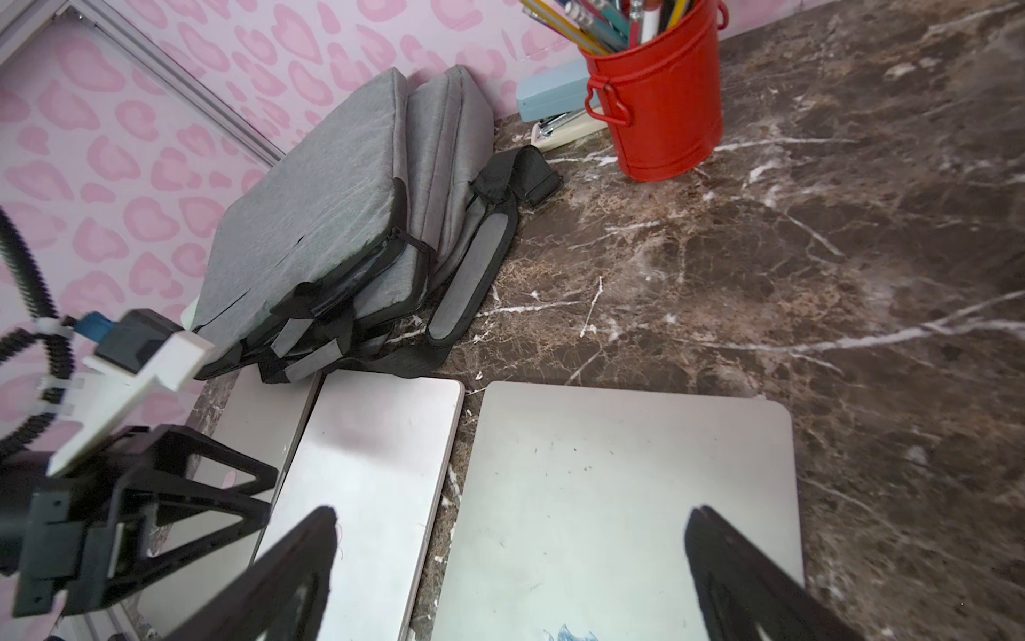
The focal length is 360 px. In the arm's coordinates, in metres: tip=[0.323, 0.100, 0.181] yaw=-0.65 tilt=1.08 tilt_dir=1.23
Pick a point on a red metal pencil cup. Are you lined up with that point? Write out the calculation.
Red metal pencil cup: pixel (656, 83)
Spot straight below the gripper: (647, 541)
Gap right in the picture ≈ 0.074 m
Gap up in the picture ≈ 0.263 m
Picture right, in the arm's axes = (cos(yaw), sin(yaw)) = (cos(-0.65), sin(-0.65)) = (0.796, -0.605)
Picture up, in the arm's axes = (-sin(yaw), cos(yaw)) = (0.605, 0.796)
Move = gap right × picture right + gap up × picture up = 0.074 × (0.796, -0.605) + 0.263 × (0.605, 0.796) = (0.218, 0.165) m
Target = tip + move = (0.323, 0.100) + (0.218, 0.165) = (0.541, 0.265) m
Length of the move = √(0.218² + 0.165²) = 0.273 m
Lined up (within 0.02 m)? 0.273 ≥ 0.02, so no
